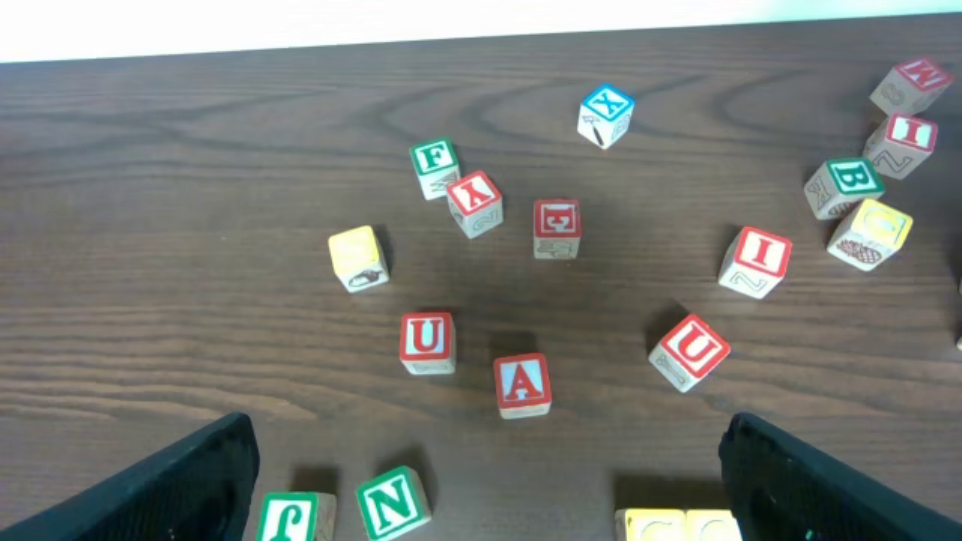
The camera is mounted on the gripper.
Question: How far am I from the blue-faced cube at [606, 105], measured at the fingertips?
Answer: 332mm

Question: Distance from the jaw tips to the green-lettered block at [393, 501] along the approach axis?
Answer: 104mm

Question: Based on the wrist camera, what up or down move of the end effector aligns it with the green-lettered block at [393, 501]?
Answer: down 147mm

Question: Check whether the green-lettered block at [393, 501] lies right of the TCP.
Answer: no

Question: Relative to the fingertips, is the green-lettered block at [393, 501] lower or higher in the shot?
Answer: lower

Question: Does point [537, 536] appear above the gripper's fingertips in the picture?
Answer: no

